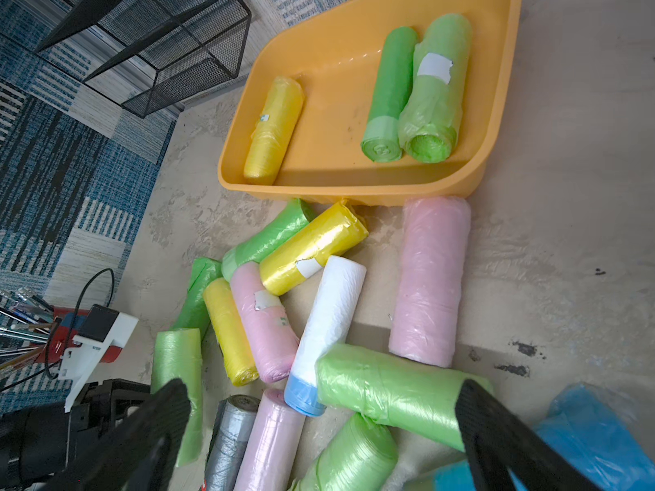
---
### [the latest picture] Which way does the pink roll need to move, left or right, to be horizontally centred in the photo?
Left

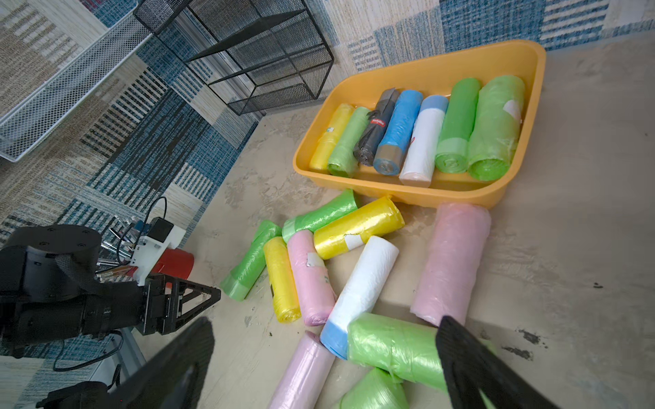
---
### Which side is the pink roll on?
Right

